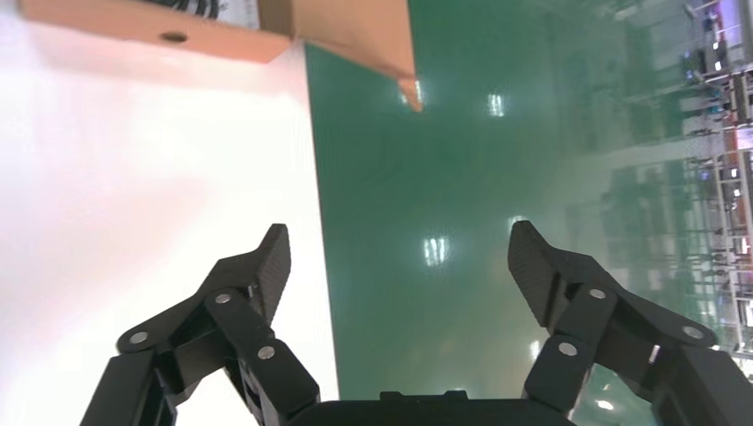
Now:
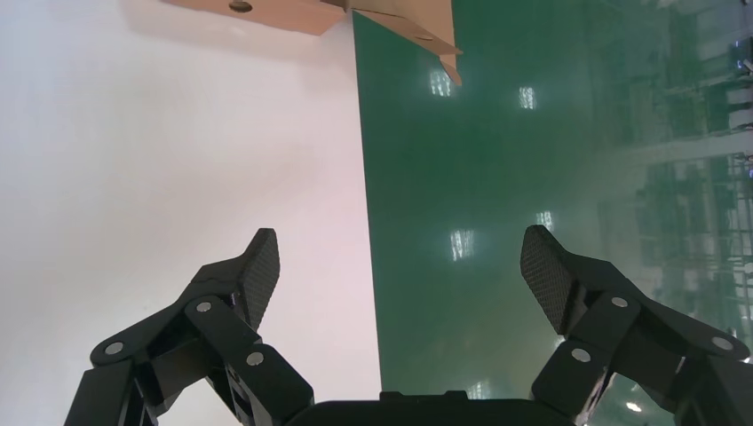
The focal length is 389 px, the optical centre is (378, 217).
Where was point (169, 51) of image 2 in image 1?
[90, 86]
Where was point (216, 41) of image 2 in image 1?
[147, 72]
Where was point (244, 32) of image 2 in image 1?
[181, 62]
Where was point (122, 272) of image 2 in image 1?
[30, 340]
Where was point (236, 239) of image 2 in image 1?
[173, 289]
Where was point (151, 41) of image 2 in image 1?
[68, 75]
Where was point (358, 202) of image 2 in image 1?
[312, 238]
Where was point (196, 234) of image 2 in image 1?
[125, 288]
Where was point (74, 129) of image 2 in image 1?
out of view
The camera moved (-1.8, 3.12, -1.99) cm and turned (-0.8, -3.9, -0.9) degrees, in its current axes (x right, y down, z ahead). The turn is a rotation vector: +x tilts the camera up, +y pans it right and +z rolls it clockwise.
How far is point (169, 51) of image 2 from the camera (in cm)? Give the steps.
Same point in image 1: (90, 86)
Lens distortion: small
Without the rotation = (90, 86) rotated by (0.8, 3.9, 0.9) degrees = (130, 82)
Disparity in x = 130 − 169 = -39 px
Pixels from centre = 130 − 378 = -248 px
Depth = (focal length × move right − pixels from centre × move ahead) / disparity = (389 × (-1.8) − (-248) × (-1.99)) / (-39) = (-700.2 − 493.52) / (-39) = -1193.72 / (-39) = 30.6 cm
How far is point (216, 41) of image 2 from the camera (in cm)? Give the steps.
Same point in image 1: (147, 72)
Lens distortion: small
Without the rotation = (147, 72) rotated by (0.8, 3.9, 0.9) degrees = (183, 68)
Disparity in x = 183 − 216 = -33 px
Pixels from centre = 183 − 378 = -195 px
Depth = (focal length × move right − pixels from centre × move ahead) / disparity = (389 × (-1.8) − (-195) × (-1.99)) / (-33) = (-700.2 − 388.05) / (-33) = -1088.25 / (-33) = 33.0 cm
